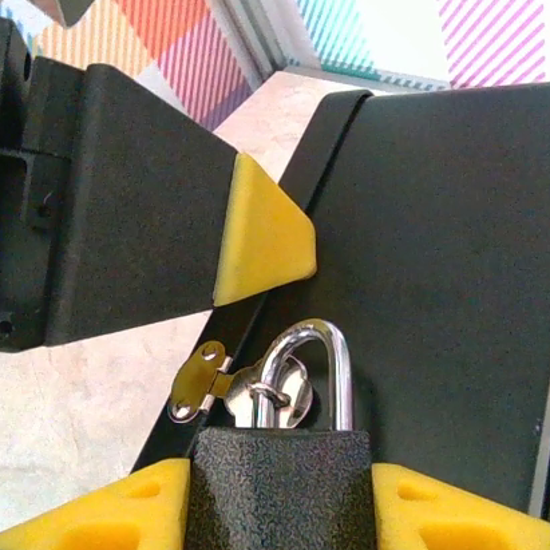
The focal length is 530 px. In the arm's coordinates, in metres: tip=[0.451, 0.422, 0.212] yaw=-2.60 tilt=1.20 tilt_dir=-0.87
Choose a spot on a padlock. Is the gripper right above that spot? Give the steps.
Padlock: at (276, 509)
Going straight down, the gripper lands at: (280, 494)
Error right in the image ≈ 0.004 m
Error up in the image ≈ -0.006 m
Image right, in the arm's axes = (cos(yaw), sin(yaw)) = (cos(-2.60), sin(-2.60)) = (-0.857, -0.516)
Image up, in the arm's axes = (-sin(yaw), cos(yaw)) = (0.516, -0.857)
Move = error right · image right + error up · image up = 0.004 · (-0.857, -0.516) + (-0.006) · (0.516, -0.857) = (-0.007, 0.003) m
Goal = tip + move = (0.451, 0.422) + (-0.007, 0.003) = (0.444, 0.425) m
Length of the move = √((-0.007)² + 0.003²) = 0.008 m
Lined up (within 0.02 m)? 0.008 < 0.02, so yes
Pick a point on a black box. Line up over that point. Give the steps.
Black box: at (454, 268)
Going straight down, the gripper lands at: (280, 494)
Error right in the image ≈ 0.040 m
Error up in the image ≈ 0.053 m
Image right, in the arm's axes = (cos(yaw), sin(yaw)) = (cos(-2.60), sin(-2.60)) = (-0.857, -0.516)
Image up, in the arm's axes = (-sin(yaw), cos(yaw)) = (0.516, -0.857)
Move = error right · image right + error up · image up = 0.040 · (-0.857, -0.516) + 0.053 · (0.516, -0.857) = (-0.007, -0.066) m
Goal = tip + move = (0.451, 0.422) + (-0.007, -0.066) = (0.444, 0.356) m
Length of the move = √((-0.007)² + (-0.066)²) = 0.066 m
Lined up to begin with (within 0.02 m)? 0.066 ≥ 0.02, so no
